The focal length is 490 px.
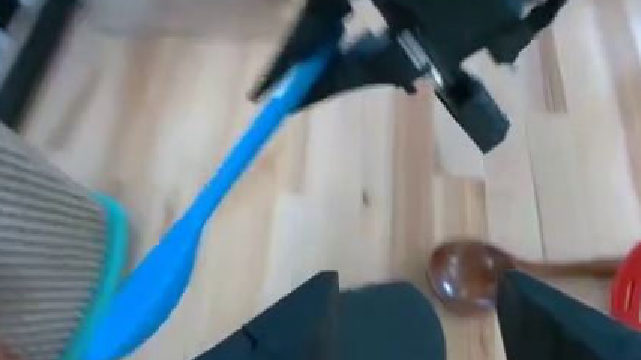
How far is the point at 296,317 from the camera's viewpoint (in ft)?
0.26

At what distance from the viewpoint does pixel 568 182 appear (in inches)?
15.95

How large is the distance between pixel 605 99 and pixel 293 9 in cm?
32.3

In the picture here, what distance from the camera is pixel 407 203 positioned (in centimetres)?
40.0

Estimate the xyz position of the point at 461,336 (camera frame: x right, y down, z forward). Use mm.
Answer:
(104, 115, 341)

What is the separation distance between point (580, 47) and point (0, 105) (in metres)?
0.54

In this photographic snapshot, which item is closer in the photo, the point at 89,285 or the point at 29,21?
the point at 89,285

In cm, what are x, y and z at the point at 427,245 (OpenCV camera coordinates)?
(8.6, 5.2, 38.0)

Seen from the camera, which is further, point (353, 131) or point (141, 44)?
point (141, 44)

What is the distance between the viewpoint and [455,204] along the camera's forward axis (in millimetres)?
397

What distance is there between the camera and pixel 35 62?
47.2cm

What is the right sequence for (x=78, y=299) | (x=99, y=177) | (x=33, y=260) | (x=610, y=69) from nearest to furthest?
(x=33, y=260)
(x=78, y=299)
(x=99, y=177)
(x=610, y=69)

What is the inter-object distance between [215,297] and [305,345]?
30.6cm

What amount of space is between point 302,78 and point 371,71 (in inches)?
1.35

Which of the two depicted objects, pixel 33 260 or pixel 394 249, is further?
pixel 394 249

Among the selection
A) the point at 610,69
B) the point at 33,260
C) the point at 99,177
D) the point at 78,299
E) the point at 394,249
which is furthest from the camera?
the point at 610,69

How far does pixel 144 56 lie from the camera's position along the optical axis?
48.7 centimetres

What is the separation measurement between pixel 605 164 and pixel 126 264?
410mm

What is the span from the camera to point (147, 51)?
490 millimetres

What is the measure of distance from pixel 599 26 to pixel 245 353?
1.865 ft

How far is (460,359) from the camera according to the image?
13.12 inches

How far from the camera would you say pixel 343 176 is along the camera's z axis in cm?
41.4

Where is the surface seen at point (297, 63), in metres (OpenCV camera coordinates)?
(-0.010, -0.057, 0.245)
